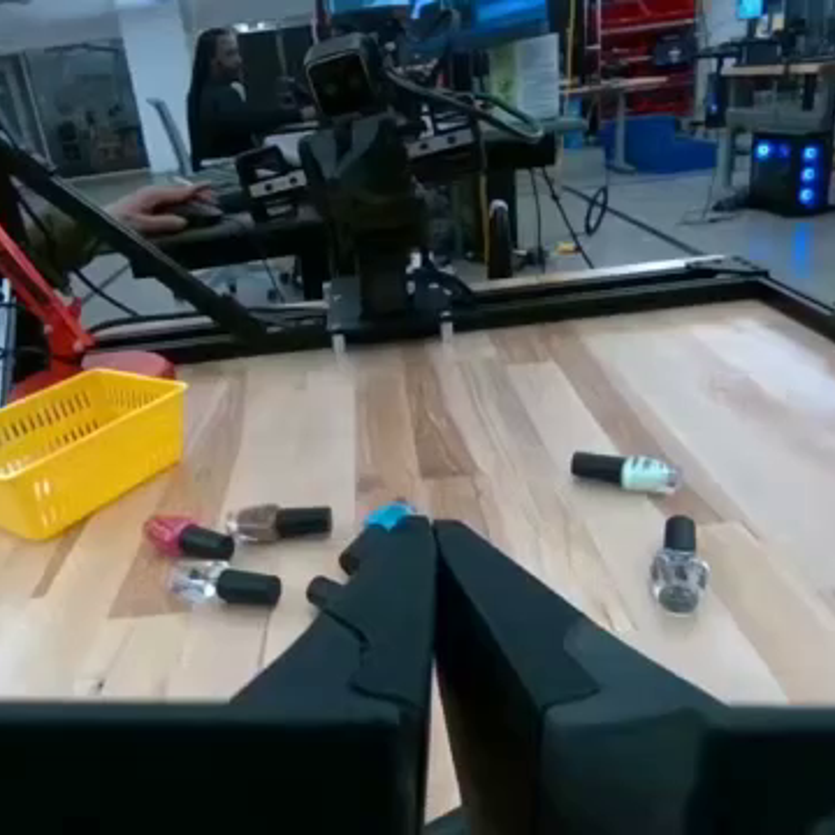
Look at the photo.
- Tell me the along-axis distance from the gripper's tips to the bottle @ x=680, y=571. (Unit: inches)
= 8.6
- Looking down from my wrist, is the bottle @ x=680, y=571 off to my left? True or false?
= false
- How far do I need to slide sideways to line up with the black cap @ x=300, y=520 in inches?
= 1.8 to the left
- The yellow bin @ x=22, y=478, relative to the gripper: left side or right side?
= left
- Give the vertical distance between the gripper's pointing direction and the bottle @ x=680, y=571 in the hand-mounted camera view. (Unit: inches)
= 5.5 down
- Teleop check — nudging the hand 30 inches forward, would it still be short of the yellow bin @ x=22, y=478? True or false?
= false
- Compute the distance along the gripper's forward axis from the finger tips to the black cap @ x=300, y=520. (Unit: inches)
= 11.8
